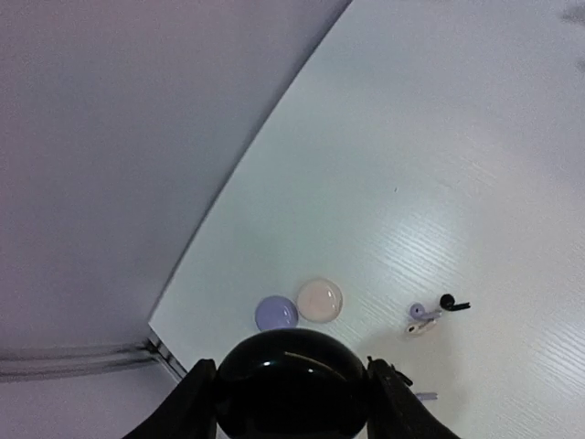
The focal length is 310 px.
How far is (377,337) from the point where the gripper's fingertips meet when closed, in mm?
243

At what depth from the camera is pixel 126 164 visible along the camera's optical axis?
0.29m

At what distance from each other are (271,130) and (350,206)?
157 millimetres

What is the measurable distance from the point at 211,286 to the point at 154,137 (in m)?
0.21

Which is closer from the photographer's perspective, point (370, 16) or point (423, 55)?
point (423, 55)

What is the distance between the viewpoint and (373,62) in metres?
0.38

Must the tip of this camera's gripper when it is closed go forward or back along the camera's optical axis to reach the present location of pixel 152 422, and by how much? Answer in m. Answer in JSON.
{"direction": "back", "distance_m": 0.035}

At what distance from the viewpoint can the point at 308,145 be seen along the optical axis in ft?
1.27

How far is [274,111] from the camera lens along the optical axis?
422 millimetres

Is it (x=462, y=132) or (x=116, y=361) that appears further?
(x=116, y=361)

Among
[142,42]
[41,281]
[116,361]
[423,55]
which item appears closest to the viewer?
[142,42]

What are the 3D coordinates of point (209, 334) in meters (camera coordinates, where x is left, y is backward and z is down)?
(0.107, -0.388, 0.160)

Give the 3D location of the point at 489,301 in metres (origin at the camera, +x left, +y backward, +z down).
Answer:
(-0.203, -0.264, 0.088)

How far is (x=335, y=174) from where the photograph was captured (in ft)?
1.20

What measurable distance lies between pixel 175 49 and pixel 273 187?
205 mm

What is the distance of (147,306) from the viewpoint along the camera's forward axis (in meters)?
0.42

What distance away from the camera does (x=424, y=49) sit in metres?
0.35

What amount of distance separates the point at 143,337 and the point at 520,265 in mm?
536

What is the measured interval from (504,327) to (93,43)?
1.540ft

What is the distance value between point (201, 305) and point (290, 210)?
179 mm

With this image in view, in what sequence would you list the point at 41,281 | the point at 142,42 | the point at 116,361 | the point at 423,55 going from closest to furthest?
the point at 142,42 → the point at 41,281 → the point at 423,55 → the point at 116,361

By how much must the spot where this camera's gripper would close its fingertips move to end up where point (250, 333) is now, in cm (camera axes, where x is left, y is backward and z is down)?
(4.8, -27.2, 9.3)

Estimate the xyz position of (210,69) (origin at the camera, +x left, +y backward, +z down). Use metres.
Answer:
(0.089, -0.318, -0.164)

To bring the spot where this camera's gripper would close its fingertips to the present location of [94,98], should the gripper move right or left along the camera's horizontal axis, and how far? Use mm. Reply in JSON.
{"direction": "left", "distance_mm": 178}

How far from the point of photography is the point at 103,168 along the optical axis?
0.899 feet

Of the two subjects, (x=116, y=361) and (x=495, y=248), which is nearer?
(x=495, y=248)

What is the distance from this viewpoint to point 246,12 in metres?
0.31
